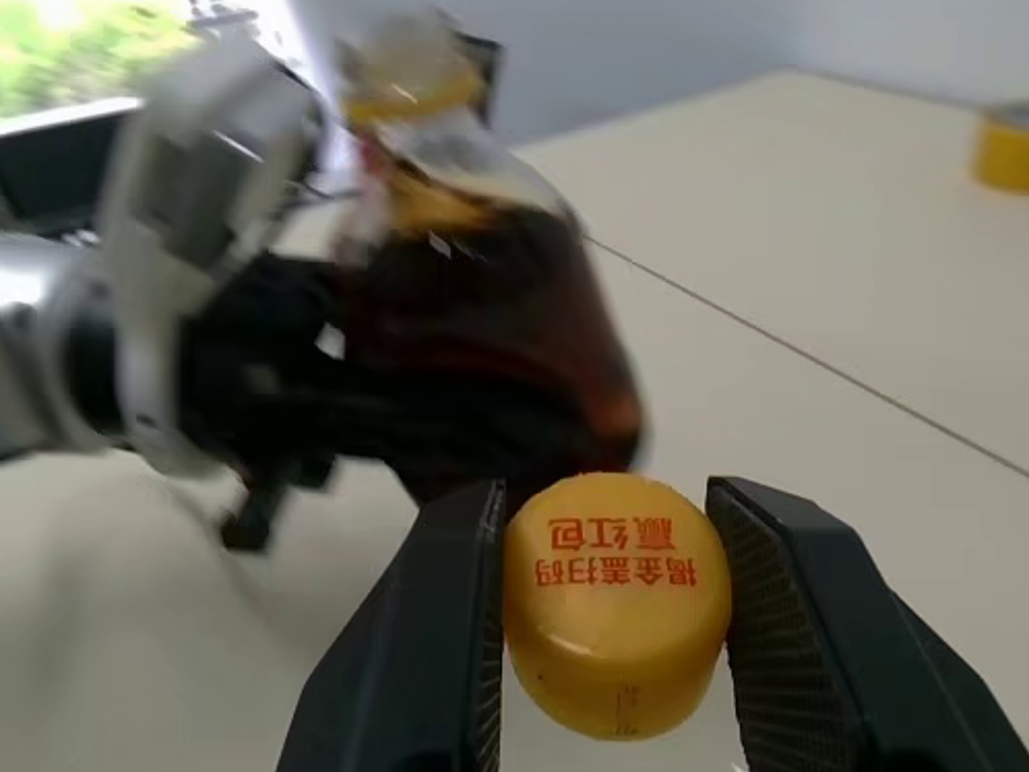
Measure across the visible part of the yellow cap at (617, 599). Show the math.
True size ≈ 2.9 cm
Edges: (617, 473), (617, 740)
Apparent size = 740 - 473 = 267 px
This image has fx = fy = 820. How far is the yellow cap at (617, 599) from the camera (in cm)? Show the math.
Depth = focal length × true size / apparent size = 820 × 2.9 / 267 = 8.9 cm
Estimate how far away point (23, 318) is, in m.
0.221
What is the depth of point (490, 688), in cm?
6.9
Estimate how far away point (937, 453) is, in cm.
33.4
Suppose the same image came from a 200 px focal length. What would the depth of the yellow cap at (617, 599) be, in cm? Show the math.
Depth = focal length × true size / apparent size = 200 × 2.9 / 267 = 2.2 cm
